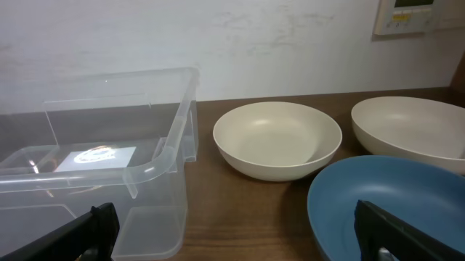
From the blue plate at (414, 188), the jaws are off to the left as seen in the photo.
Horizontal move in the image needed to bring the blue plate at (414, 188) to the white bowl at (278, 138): left.
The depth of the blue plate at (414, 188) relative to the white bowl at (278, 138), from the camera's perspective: closer.
